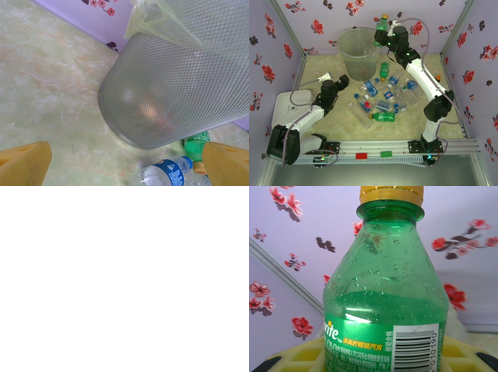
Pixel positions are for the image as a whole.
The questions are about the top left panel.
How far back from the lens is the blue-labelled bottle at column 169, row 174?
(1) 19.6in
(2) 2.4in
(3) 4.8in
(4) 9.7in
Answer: 4
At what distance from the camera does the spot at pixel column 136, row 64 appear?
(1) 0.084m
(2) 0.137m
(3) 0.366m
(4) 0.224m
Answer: 4
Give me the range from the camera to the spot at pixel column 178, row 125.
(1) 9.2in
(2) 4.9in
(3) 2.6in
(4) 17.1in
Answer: 1
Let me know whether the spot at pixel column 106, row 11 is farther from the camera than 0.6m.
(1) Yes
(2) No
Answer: 2
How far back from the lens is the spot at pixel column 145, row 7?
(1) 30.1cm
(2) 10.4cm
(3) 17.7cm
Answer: 3
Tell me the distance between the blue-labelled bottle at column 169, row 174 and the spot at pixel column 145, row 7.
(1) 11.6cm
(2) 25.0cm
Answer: 2
